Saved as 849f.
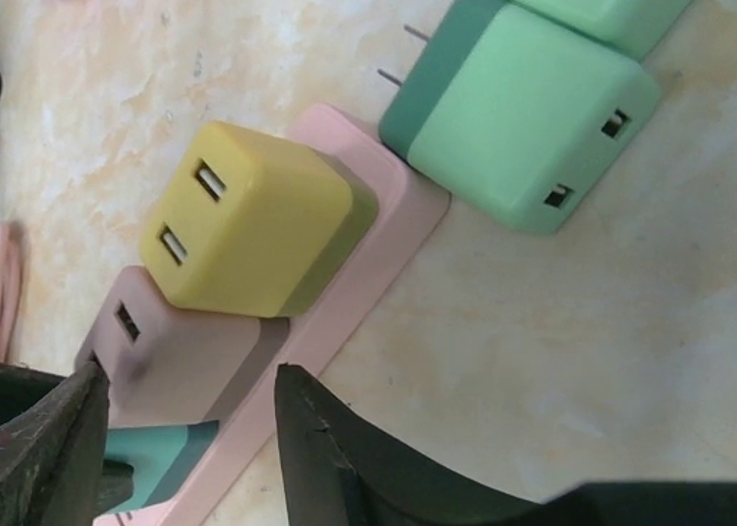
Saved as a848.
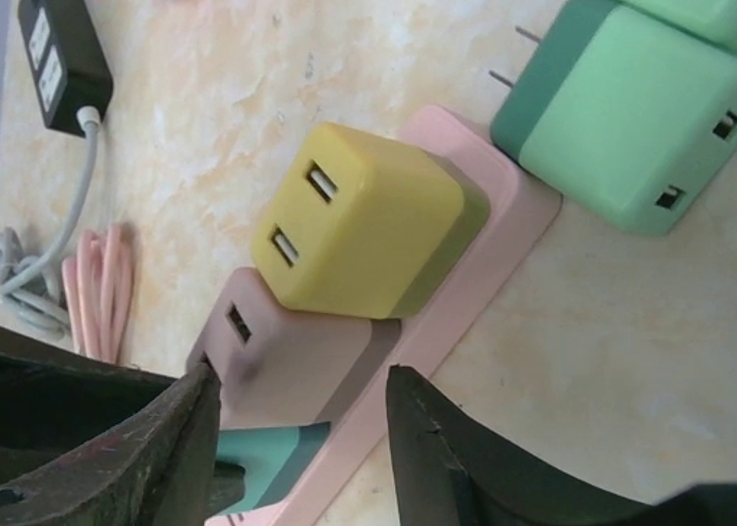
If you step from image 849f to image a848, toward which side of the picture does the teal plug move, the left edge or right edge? right edge
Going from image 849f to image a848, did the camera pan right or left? left
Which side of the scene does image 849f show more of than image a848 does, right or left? right
